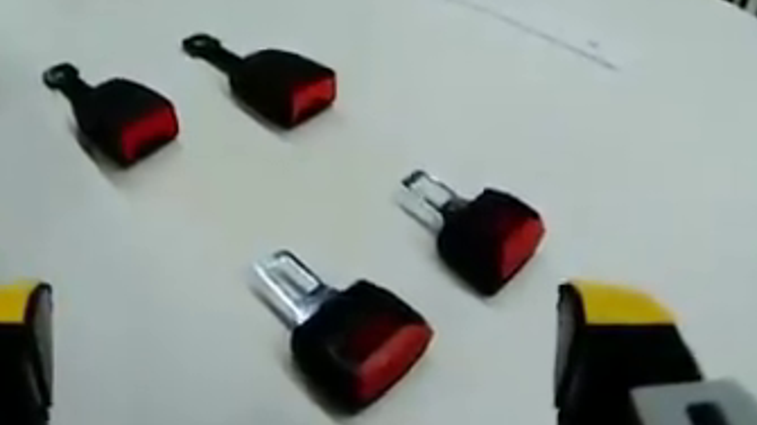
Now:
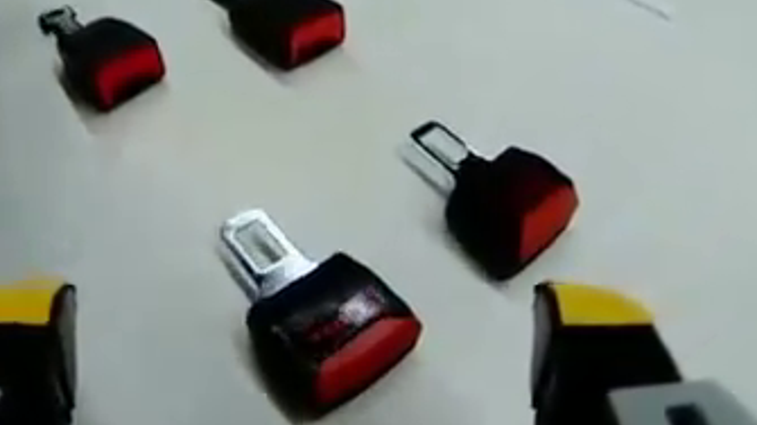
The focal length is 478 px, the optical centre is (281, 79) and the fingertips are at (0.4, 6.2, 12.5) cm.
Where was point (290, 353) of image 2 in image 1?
[334, 360]
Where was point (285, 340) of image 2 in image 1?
[330, 350]
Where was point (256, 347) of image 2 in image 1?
[299, 361]
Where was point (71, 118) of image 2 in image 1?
[93, 172]
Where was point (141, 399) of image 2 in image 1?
[200, 413]
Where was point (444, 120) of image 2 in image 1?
[429, 169]
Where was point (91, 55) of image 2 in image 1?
[108, 115]
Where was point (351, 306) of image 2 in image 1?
[378, 320]
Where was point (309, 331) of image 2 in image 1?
[345, 343]
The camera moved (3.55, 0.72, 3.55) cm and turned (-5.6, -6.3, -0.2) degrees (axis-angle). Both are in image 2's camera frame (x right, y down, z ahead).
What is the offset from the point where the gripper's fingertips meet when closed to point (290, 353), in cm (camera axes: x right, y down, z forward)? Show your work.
In image 1: (334, 360)
Lens distortion: too large to triangulate
Depth by eye ~ 13.2 cm
Right of the camera ~ 0.3 cm
Down from the camera ~ 8.6 cm
Offset = (right, down, depth) - fingertips = (0.3, 8.6, 13.2) - (0.4, 6.2, 12.5) = (-0.1, 2.4, 0.7) cm
Between the fingers? no
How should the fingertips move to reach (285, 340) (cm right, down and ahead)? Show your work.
In image 1: (330, 350)
Lens distortion: significant, but it mostly cancels in the depth
With the camera's turn undone = (330, 350) rotated by (5.6, 6.3, 0.2) degrees = (379, 295)
Parallax in x = 379 - 285 = 94 px
Pixels from centre = 379 - 281 = 98 px
Depth = (focal length * move right - pixels from centre * move ahead) / parallax = (478 * 3.55 - 98 * 3.55) / 94 = (1696.9 - 347.9) / 94 = 1349 / 94 = 14.4 cm
Right of the camera ~ 0.2 cm
Down from the camera ~ 8.8 cm
Offset = (right, down, depth) - fingertips = (0.2, 8.8, 14.4) - (0.4, 6.2, 12.5) = (-0.2, 2.6, 1.9) cm
Between the fingers? no
